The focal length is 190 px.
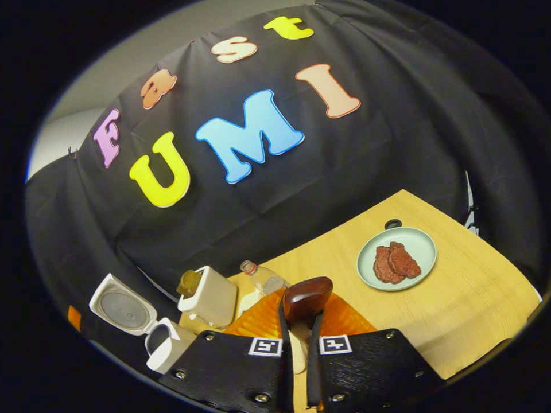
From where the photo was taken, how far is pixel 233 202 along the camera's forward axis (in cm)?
72.1

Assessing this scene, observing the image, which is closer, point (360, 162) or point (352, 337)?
point (352, 337)

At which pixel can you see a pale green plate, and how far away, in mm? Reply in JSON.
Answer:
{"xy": [418, 240], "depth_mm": 346}

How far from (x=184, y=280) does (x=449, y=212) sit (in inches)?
45.39

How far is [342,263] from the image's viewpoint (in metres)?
0.473

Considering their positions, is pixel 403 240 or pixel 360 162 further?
pixel 360 162

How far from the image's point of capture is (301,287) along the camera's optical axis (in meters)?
0.094

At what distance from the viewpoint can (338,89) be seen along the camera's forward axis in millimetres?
558

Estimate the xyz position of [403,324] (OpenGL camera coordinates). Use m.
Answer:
(0.233, -0.258, -0.216)

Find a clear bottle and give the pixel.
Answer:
(262,278)

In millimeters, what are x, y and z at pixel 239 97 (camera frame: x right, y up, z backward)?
(-161, 491, -606)

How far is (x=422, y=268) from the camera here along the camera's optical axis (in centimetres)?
28.5

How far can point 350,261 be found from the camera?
46.1cm

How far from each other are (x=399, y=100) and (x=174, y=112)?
971 mm

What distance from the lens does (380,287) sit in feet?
1.026

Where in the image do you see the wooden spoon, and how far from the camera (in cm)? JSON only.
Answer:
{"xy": [306, 299], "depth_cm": 8.7}

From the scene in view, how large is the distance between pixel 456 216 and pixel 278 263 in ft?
2.882

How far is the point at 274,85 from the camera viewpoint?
1.910 feet

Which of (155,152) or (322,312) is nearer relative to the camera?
(322,312)

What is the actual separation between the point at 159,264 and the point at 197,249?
30.3 centimetres
